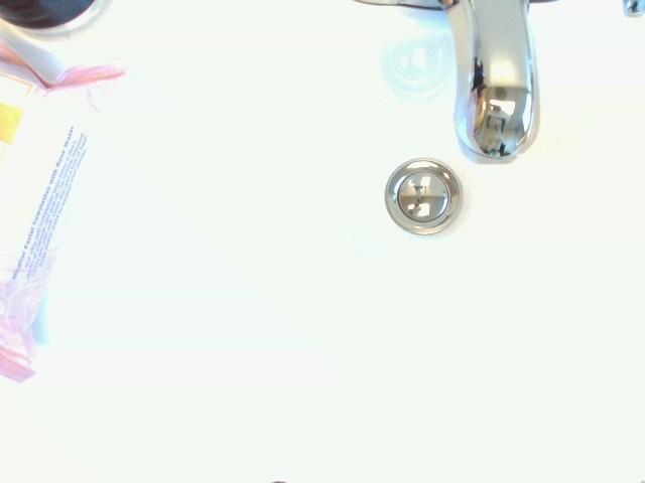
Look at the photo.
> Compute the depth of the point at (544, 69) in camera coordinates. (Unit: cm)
About 48.4cm.
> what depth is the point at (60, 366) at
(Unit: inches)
About 19.4in.
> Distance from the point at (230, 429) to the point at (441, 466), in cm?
About 16.6cm.
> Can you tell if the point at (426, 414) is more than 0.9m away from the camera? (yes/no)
No.
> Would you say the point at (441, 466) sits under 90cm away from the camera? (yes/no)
Yes.
